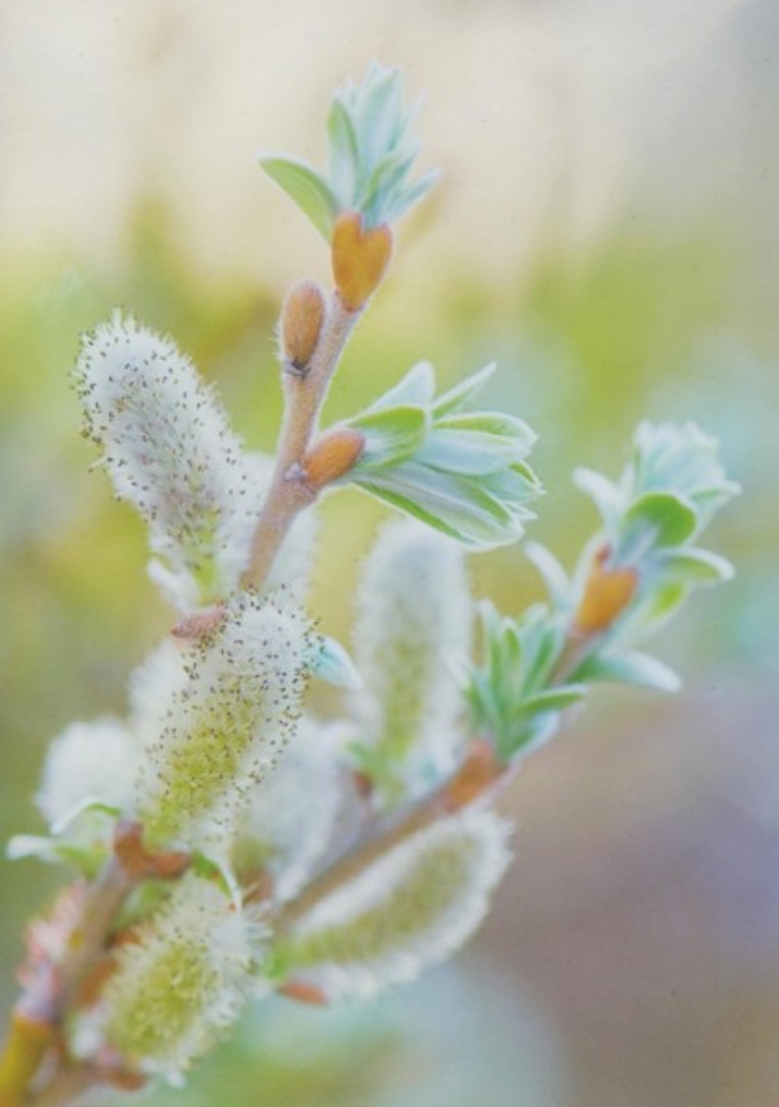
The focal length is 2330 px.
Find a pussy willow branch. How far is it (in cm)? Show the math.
Pixel: (298, 443)
Opposite edges: (253, 587), (338, 296)
Size in the image = sqrt((338 - 253)**2 + (587 - 296)**2) = 303 px
Actual size ~ 3.0 cm
Depth = focal length * actual size / size in the image = 2330 * 3.0 / 303 = 23.1 cm
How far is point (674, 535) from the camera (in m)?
0.26
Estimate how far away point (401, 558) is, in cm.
28.7
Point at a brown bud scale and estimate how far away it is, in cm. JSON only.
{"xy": [359, 259], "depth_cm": 22.9}
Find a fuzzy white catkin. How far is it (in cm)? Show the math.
Pixel: (170, 456)
Opposite edges: (111, 320), (229, 589)
Size in the image = sqrt((229 - 111)**2 + (589 - 320)**2) = 294 px
Actual size ~ 3.0 cm
Depth = focal length * actual size / size in the image = 2330 * 3.0 / 294 = 23.8 cm
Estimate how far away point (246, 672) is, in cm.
22.9
